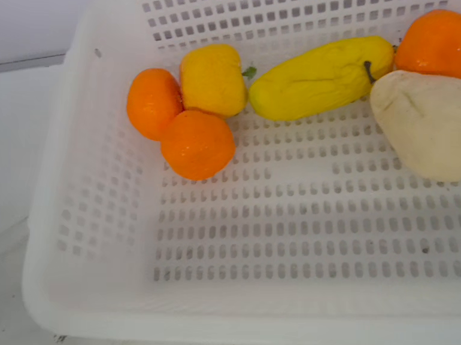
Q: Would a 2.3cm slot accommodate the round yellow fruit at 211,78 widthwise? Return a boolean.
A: False
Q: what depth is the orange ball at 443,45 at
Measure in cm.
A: It's 30.0cm away.
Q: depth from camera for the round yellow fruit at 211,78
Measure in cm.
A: 33.1cm.
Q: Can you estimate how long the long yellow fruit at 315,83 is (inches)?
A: Best guess, 4.7in.
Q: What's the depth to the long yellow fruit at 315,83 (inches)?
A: Somewhere near 12.7in.
